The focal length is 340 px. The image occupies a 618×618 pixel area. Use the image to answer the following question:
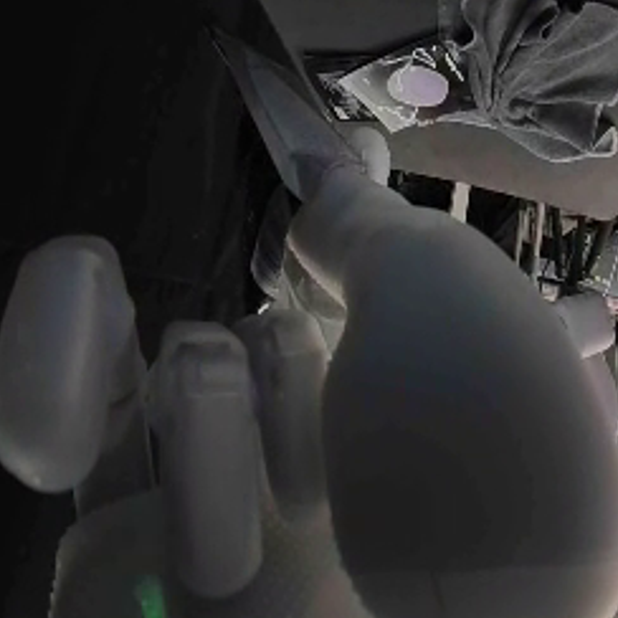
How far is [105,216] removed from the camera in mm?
558

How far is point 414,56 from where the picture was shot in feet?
1.145

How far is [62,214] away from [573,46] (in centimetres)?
72.2

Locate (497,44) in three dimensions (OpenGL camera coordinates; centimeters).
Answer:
(19.7, 22.5, -28.1)

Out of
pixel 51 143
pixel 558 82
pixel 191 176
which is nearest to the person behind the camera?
pixel 558 82

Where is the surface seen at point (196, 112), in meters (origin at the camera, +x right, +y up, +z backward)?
(-0.271, 0.366, -0.727)

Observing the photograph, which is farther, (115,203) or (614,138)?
(115,203)

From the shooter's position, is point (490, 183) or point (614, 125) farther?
point (490, 183)

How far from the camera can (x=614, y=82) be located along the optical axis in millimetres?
241

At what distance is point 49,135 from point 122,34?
0.207m

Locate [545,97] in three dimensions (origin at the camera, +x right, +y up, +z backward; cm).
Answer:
(28.9, 20.8, -32.2)

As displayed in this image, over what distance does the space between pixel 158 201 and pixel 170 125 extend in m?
0.136

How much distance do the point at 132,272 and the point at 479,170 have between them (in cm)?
70.5

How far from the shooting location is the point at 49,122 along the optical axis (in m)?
0.413

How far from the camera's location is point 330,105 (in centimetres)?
49.0

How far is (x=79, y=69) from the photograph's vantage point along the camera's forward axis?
0.436m

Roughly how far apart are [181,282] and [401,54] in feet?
2.102

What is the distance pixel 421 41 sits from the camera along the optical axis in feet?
1.063

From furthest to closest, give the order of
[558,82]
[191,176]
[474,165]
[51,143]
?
[191,176] > [474,165] > [51,143] > [558,82]

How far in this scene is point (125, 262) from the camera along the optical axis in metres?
0.622

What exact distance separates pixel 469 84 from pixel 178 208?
634mm

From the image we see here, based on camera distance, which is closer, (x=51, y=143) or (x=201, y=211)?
(x=51, y=143)

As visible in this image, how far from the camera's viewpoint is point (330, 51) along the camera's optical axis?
0.397m
